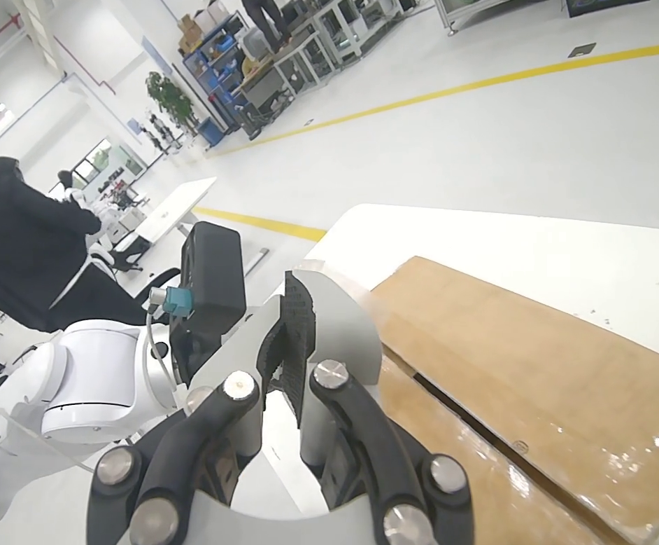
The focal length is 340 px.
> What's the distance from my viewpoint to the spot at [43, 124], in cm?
about 542 centimetres
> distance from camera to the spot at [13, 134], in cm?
about 519 centimetres
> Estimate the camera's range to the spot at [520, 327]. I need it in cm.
about 30 centimetres
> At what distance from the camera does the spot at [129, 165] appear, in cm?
about 600 centimetres
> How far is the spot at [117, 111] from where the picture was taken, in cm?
about 584 centimetres
